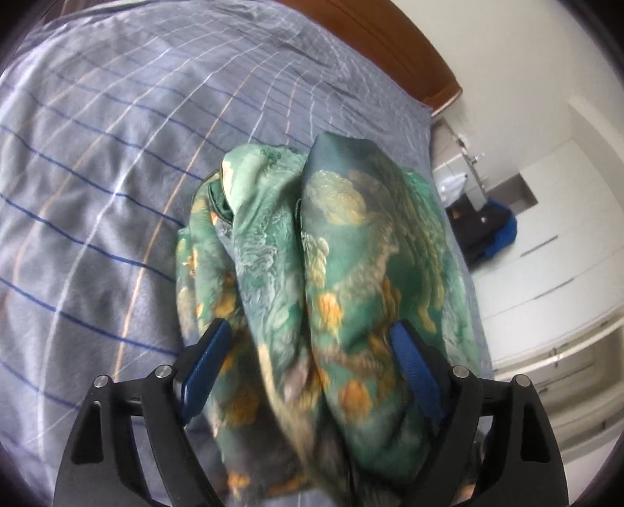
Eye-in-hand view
depth at the surface at (225, 258) ... 0.14 m
closer: the surface at (152, 178) or the surface at (298, 366) ... the surface at (298, 366)
nearest to cam (the surface at (481, 177)|the surface at (280, 264)) ... the surface at (280, 264)
depth at the surface at (424, 372) ... 0.07 m
the surface at (310, 245) camera depth ... 0.11 m
